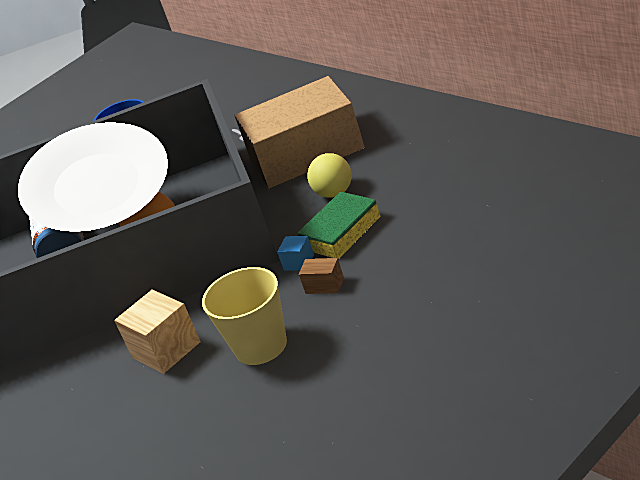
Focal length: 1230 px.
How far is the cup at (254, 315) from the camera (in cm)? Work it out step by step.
Actual size: about 10.6 cm
Edge pixels: (227, 274), (279, 353)
Apparent size = sqrt((279 - 227)^2 + (353 - 274)^2) = 95 px
Depth = focal length * actual size / apparent size = 1230 * 10.6 / 95 = 137.2 cm
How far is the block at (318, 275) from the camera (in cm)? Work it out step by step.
Actual size: about 4.9 cm
Edge pixels: (300, 277), (342, 274)
Apparent size = sqrt((342 - 300)^2 + (277 - 274)^2) = 42 px
Depth = focal length * actual size / apparent size = 1230 * 4.9 / 42 = 143.5 cm
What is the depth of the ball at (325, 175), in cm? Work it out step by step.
Actual size: about 5.5 cm
Edge pixels: (309, 184), (348, 165)
Apparent size = sqrt((348 - 309)^2 + (184 - 165)^2) = 43 px
Depth = focal length * actual size / apparent size = 1230 * 5.5 / 43 = 157.3 cm
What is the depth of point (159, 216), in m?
1.437
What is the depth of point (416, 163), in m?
1.601
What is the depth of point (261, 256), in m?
1.500
